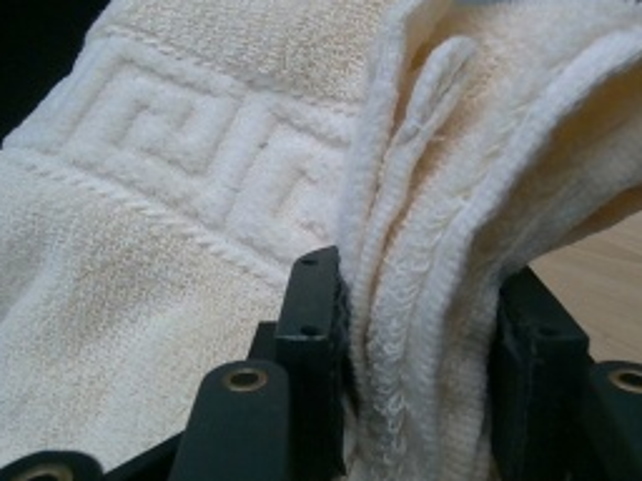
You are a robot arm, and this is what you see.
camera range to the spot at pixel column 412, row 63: 9.4 centimeters.
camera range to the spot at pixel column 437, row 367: 7.8 centimeters.
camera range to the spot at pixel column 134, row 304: 11.1 centimeters.
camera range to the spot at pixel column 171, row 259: 10.8 centimeters.
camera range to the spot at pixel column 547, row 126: 7.3 centimeters.
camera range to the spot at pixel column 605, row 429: 6.1 centimeters.
